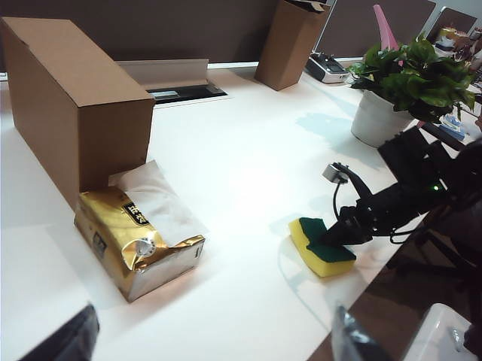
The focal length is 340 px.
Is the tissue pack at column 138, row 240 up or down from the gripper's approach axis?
down
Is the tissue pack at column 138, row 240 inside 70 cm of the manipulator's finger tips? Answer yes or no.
yes
